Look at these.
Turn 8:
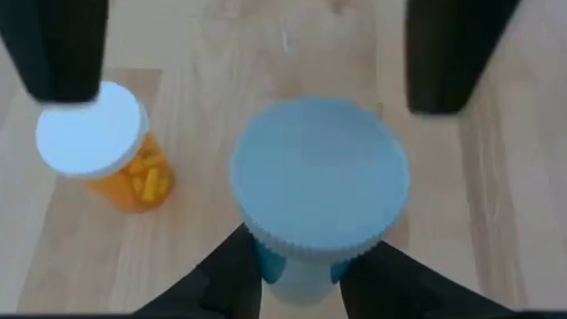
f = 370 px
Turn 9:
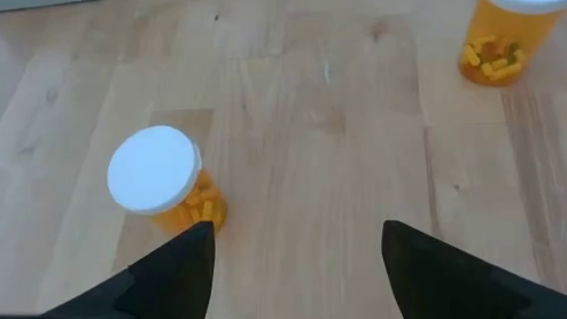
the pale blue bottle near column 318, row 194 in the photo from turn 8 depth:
0.05 m
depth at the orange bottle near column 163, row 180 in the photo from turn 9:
0.17 m
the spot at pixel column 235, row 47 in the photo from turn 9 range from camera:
0.29 m
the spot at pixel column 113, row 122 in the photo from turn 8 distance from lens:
0.15 m
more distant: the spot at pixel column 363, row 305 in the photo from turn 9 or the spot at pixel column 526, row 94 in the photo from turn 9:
the spot at pixel column 526, row 94 in the photo from turn 9
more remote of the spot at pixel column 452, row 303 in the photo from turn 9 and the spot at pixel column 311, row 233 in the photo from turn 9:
the spot at pixel column 311, row 233 in the photo from turn 9
